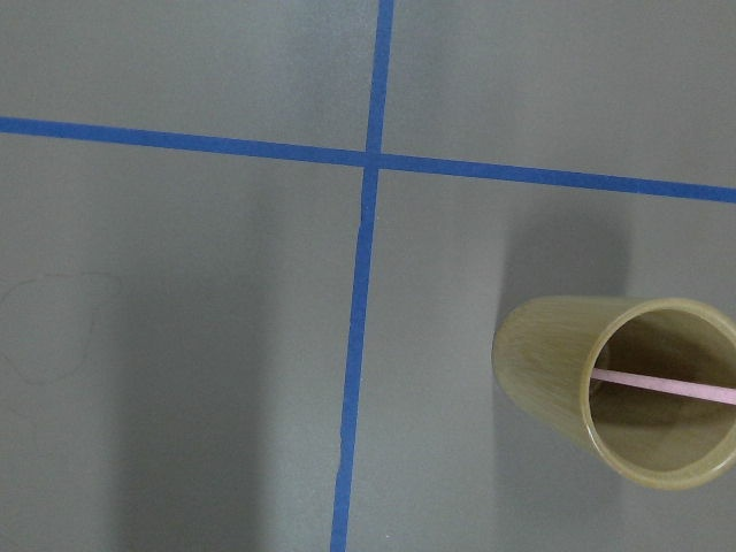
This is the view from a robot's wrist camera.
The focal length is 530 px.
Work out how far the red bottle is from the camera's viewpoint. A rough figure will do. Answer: not in this picture
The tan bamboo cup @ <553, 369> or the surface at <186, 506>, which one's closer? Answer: the tan bamboo cup @ <553, 369>
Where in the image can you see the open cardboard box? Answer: no open cardboard box in this image
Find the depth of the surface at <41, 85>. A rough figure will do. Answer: approximately 0.34 meters
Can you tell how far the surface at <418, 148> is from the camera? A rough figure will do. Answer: approximately 0.35 meters
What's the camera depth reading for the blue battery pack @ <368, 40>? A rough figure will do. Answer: not in the image
